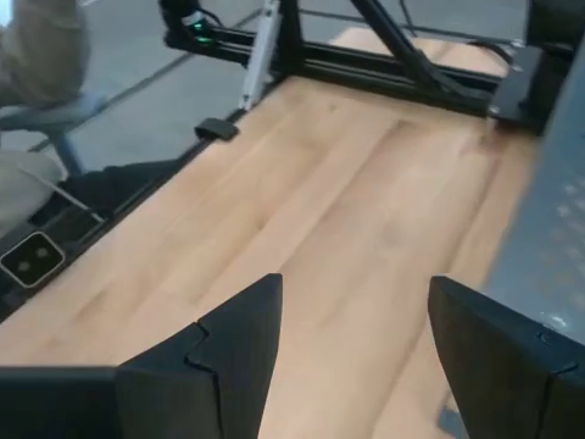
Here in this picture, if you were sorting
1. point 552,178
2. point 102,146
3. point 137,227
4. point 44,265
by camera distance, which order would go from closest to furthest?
point 552,178 → point 44,265 → point 137,227 → point 102,146

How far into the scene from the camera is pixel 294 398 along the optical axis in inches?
11.45

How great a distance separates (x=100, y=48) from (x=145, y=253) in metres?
3.159

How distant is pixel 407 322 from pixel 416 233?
95mm

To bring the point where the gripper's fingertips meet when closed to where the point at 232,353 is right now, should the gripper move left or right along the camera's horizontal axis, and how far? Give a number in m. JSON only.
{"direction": "left", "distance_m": 0.030}

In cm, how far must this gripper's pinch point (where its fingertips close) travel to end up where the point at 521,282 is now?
9.1

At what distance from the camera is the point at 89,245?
1.410 feet

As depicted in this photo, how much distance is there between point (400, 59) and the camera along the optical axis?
1.607 ft

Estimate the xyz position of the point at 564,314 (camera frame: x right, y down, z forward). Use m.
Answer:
(0.107, 0.037, 0.145)

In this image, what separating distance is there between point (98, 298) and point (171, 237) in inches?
3.43

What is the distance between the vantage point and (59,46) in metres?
0.751

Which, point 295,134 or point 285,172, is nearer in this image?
point 285,172

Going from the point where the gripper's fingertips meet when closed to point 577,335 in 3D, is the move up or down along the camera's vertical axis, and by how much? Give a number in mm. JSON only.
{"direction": "down", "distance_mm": 25}

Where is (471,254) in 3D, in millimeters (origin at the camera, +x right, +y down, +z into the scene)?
(164, 32, 348)

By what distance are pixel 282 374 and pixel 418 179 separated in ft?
0.814

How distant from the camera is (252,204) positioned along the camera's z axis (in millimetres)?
436

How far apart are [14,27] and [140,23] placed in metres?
2.892

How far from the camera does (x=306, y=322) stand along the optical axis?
33.1cm

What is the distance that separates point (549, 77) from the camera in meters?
0.410

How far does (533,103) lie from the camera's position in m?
0.435

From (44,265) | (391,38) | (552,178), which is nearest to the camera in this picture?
(552,178)

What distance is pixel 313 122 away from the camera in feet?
1.713

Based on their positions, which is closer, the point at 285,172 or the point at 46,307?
the point at 46,307

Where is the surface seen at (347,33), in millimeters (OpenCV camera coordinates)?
(97, -322, 677)

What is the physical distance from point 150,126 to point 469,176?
2.079 m

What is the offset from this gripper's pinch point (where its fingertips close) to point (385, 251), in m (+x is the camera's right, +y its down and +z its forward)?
(0.068, 0.011, 0.258)
